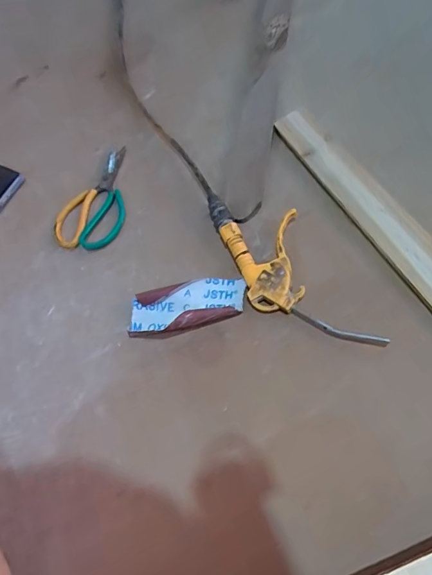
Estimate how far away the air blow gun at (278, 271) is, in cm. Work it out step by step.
Edge pixels: (207, 196), (389, 342)
True span ≈ 27.0 cm
Span in pixels = √((389 − 207)² + (342 − 196)²) = 233 px
Focal length ≈ 400 px
Distance from the camera = focal length × true span ÷ span in pixels = 400 × 27.0 ÷ 233 = 46.4 cm
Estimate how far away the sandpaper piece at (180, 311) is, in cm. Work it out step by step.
Edge pixels: (130, 320), (245, 293)
True span ≈ 13.9 cm
Span in pixels = √((245 − 130)² + (320 − 293)²) = 118 px
Distance from the camera = focal length × true span ÷ span in pixels = 400 × 13.9 ÷ 118 = 47.1 cm
